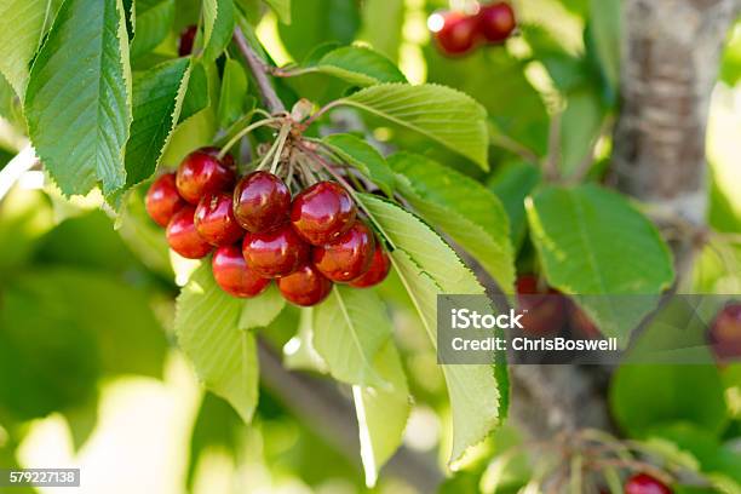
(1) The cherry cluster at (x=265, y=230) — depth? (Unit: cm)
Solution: About 48.6 cm.
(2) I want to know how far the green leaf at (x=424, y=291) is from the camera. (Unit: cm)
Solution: Approximately 49.4 cm.
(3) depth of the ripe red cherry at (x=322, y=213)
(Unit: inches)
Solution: The camera is 18.6 in from the ripe red cherry at (x=322, y=213).
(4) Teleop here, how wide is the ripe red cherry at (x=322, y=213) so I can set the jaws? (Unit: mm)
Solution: Best guess: 22 mm.
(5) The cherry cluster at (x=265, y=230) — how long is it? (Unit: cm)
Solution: My estimate is 8.8 cm.
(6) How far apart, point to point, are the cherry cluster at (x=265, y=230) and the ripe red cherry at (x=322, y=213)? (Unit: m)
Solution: About 0.024 m apart.
